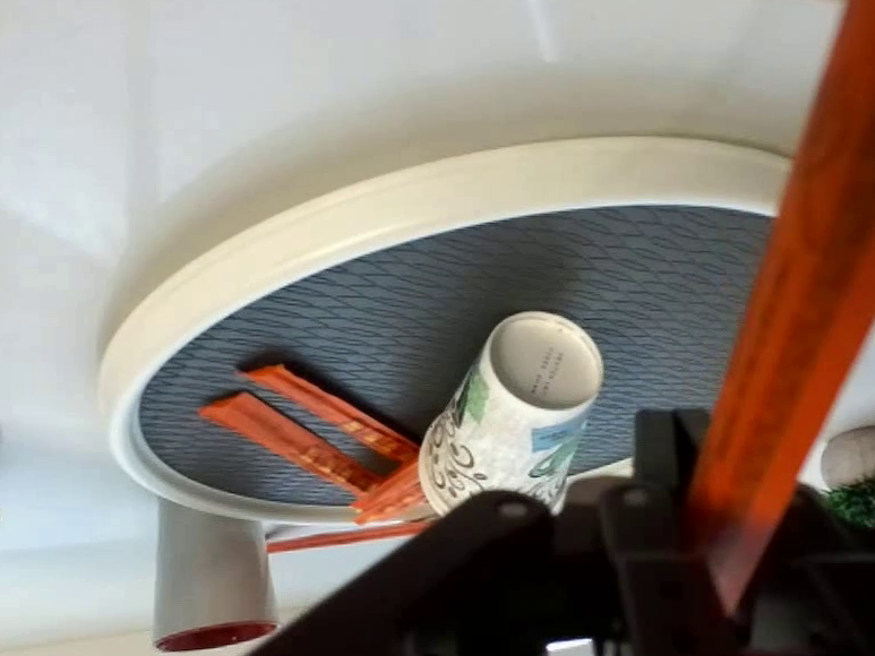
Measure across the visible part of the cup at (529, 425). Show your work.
Real span: about 6.9 cm
Endpoints: (452, 399), (577, 442)
Span in the image = sqrt((577 - 452)^2 + (442 - 399)^2) = 132 px
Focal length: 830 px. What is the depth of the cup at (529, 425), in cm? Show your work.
Depth = focal length * real span / span in the image = 830 * 6.9 / 132 = 43.4 cm
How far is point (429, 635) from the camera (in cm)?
9.8
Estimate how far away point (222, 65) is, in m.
0.27
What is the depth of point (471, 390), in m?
0.42
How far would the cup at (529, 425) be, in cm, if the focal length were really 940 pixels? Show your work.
Depth = focal length * real span / span in the image = 940 * 6.9 / 132 = 49.1 cm
